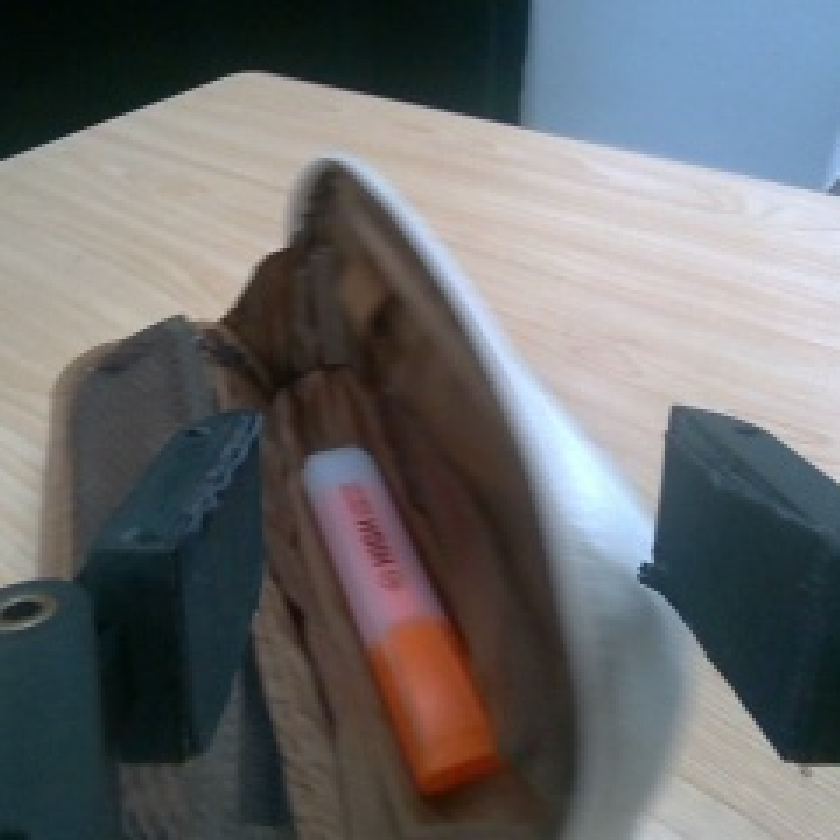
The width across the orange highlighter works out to 2.3 centimetres.
